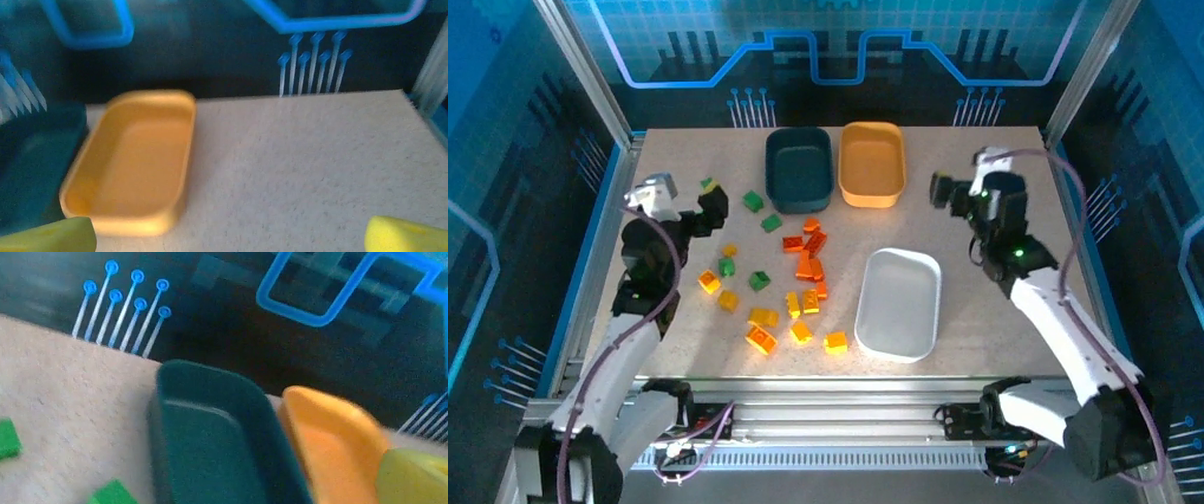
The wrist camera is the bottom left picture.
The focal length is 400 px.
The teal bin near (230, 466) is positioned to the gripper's right.
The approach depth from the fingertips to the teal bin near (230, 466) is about 29.2 cm.
